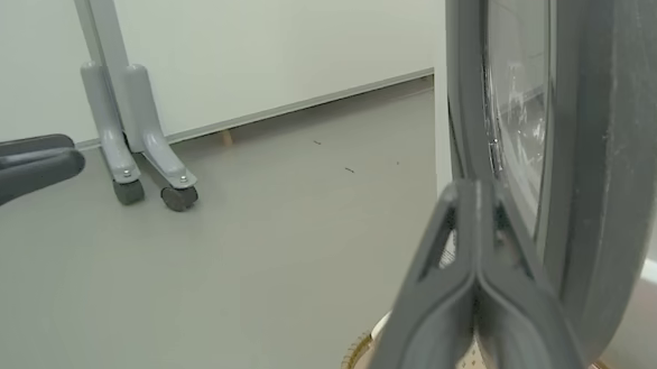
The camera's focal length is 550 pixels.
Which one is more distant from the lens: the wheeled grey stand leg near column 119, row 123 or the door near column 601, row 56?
The wheeled grey stand leg
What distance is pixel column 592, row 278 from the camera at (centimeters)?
15.7 centimeters
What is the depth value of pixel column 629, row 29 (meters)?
0.125 meters
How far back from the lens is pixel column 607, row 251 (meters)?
0.152 meters
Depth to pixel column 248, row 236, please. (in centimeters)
94.2 centimeters
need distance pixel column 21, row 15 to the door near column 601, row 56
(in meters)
1.122 meters
